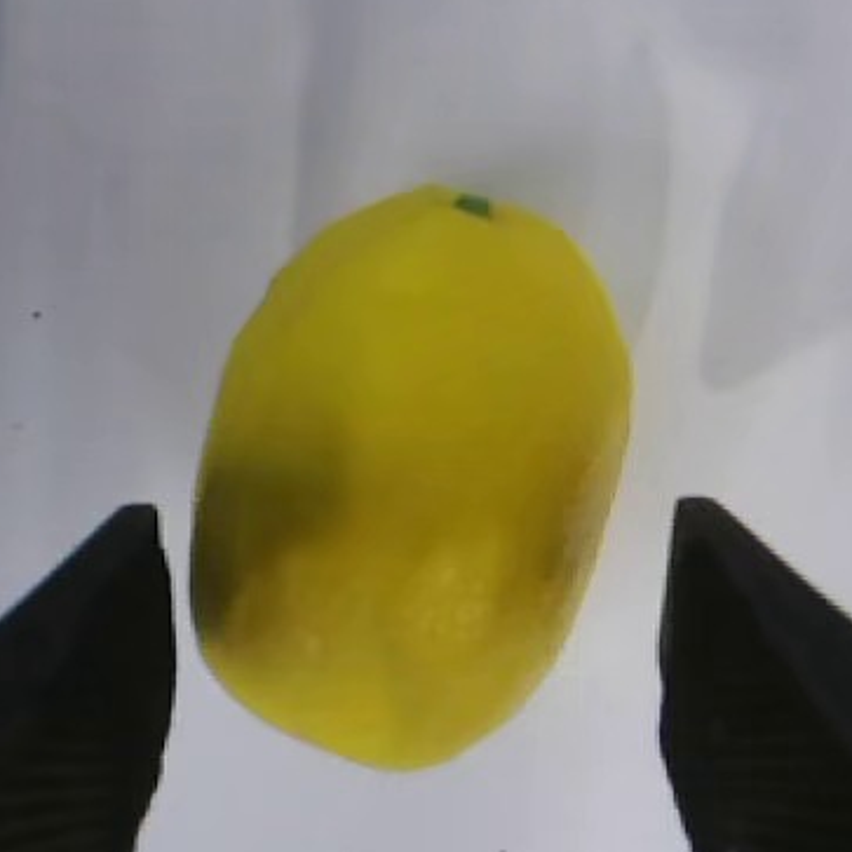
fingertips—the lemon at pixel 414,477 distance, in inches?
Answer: 0.4
